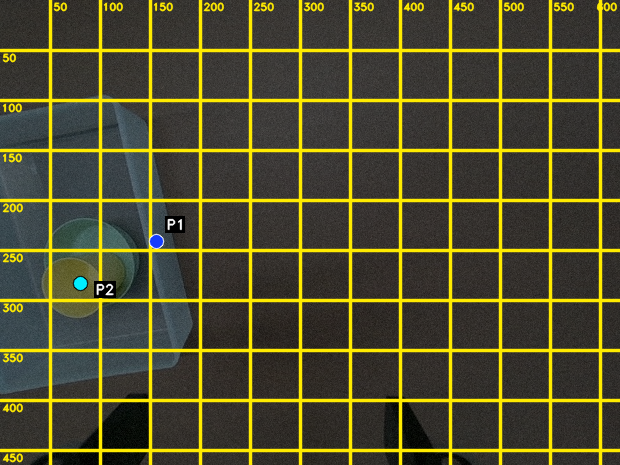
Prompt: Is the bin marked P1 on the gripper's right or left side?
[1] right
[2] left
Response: 2

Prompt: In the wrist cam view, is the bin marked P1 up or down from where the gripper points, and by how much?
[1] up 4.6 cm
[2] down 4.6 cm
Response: 1

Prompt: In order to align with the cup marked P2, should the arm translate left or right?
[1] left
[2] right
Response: 1

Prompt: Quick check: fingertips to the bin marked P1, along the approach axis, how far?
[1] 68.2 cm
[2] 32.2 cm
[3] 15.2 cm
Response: 2

